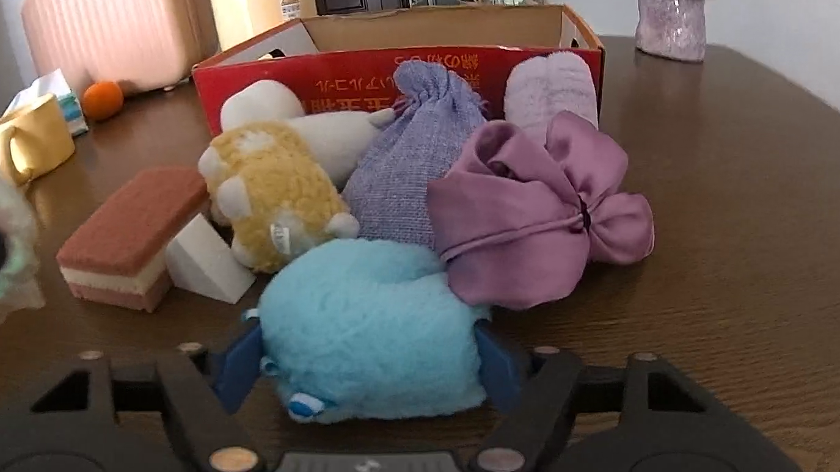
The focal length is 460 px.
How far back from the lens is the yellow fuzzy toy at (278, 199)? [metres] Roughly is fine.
0.19 metres
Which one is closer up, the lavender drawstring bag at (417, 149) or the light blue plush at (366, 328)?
the light blue plush
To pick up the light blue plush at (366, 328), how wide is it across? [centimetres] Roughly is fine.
6 centimetres
